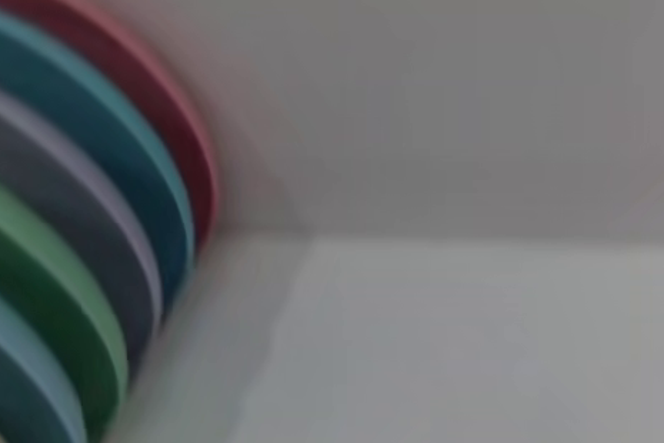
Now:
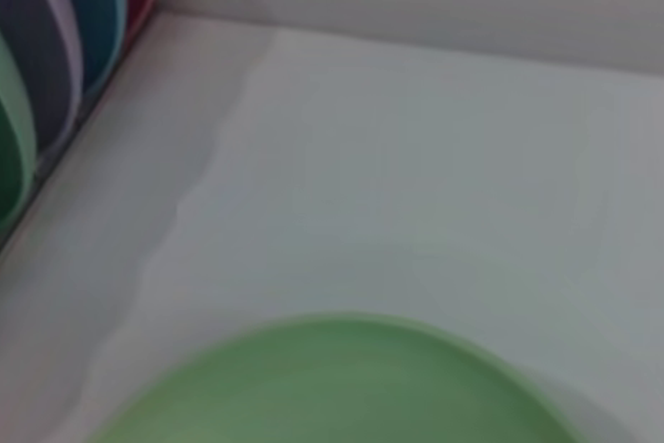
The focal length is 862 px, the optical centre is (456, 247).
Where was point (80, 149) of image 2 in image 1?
[147, 368]
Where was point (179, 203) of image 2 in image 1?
[240, 409]
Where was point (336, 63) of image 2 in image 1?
[364, 263]
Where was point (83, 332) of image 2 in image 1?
out of view
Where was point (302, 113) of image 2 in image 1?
[339, 312]
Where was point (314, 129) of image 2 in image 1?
[352, 326]
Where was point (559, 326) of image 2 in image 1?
out of view
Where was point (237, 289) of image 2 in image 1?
out of view
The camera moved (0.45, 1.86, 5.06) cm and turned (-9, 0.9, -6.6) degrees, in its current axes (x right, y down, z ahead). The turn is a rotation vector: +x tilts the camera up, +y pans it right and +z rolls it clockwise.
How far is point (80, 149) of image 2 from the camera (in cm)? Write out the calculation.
Same point in image 1: (147, 368)
Lens distortion: small
With the camera's turn undone = (147, 368) rotated by (9, -0.9, 6.6) degrees = (130, 195)
Disparity in x = 130 - 80 = 50 px
Pixels from centre = 130 - 456 = -326 px
Depth = (focal length * move right - pixels from centre * move ahead) / disparity = (862 * 0.45 - (-326) * 5.06) / 50 = (387.9 - (-1649.56)) / 50 = 2037.46 / 50 = 40.7 cm
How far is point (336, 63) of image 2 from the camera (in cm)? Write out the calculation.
Same point in image 1: (364, 263)
Lens distortion: small
With the camera's turn undone = (364, 263) rotated by (9, -0.9, 6.6) degrees = (356, 115)
Disparity in y = 115 - 63 = 52 px
Pixels from centre = 115 - 247 = -132 px
Depth = (focal length * move down - pixels from centre * move ahead) / disparity = (862 * 1.86 - (-132) * 5.06) / 52 = (1603.32 - (-667.92)) / 52 = 2271.24 / 52 = 43.7 cm
